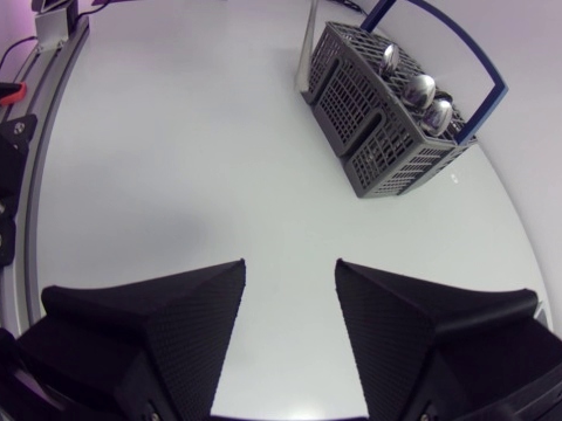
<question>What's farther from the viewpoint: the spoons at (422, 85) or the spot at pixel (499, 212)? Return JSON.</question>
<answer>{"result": "spot at pixel (499, 212)"}</answer>
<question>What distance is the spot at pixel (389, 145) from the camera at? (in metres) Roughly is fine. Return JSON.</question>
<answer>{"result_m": 0.26}</answer>
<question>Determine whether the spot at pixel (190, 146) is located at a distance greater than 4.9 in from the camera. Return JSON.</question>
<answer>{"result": true}</answer>
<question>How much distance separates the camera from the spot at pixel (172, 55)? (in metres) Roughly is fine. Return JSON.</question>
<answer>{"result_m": 0.34}</answer>
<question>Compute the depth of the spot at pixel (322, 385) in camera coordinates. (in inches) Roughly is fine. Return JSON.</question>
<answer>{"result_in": 8}</answer>
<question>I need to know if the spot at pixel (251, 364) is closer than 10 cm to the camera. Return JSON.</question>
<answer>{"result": false}</answer>
